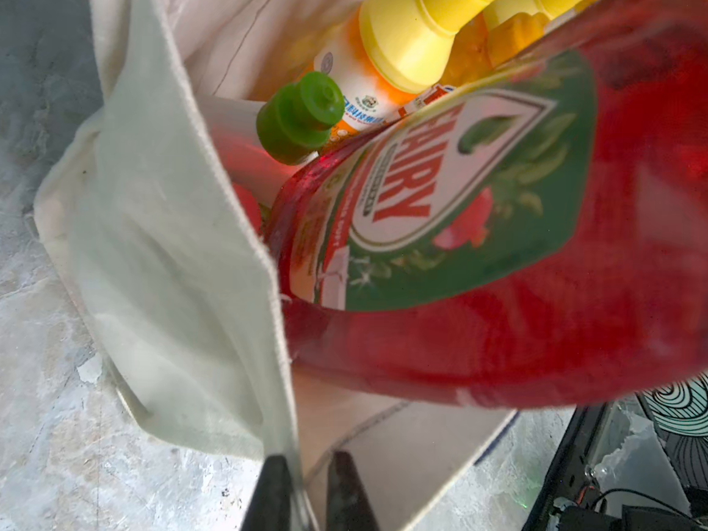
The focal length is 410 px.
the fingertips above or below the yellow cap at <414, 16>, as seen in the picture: below
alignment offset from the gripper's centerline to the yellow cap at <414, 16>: 5.6 centimeters right / 8.6 centimeters up
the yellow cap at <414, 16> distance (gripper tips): 19.7 centimeters
